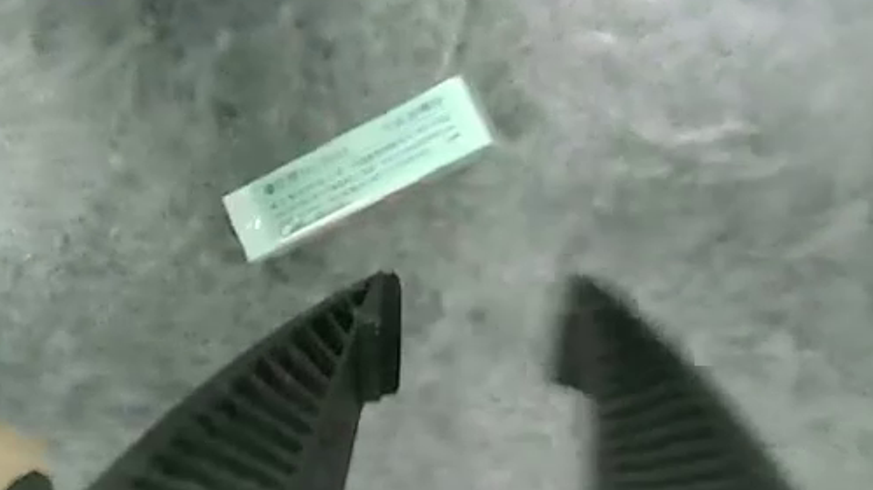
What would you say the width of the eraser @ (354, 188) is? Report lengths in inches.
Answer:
0.7 inches
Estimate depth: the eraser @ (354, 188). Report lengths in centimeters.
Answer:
17.7 centimeters
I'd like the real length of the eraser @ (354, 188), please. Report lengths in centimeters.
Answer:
6.4 centimeters
